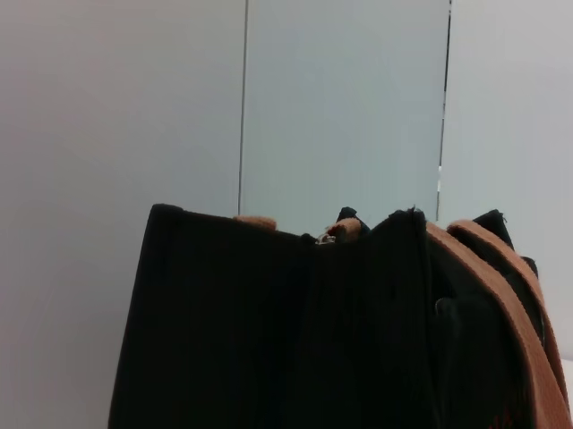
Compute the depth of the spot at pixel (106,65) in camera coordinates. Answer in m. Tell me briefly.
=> Looks like 0.442 m.
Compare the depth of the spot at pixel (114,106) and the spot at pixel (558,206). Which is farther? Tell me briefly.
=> Looks like the spot at pixel (558,206).
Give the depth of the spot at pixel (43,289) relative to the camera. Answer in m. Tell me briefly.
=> 0.418 m, roughly.
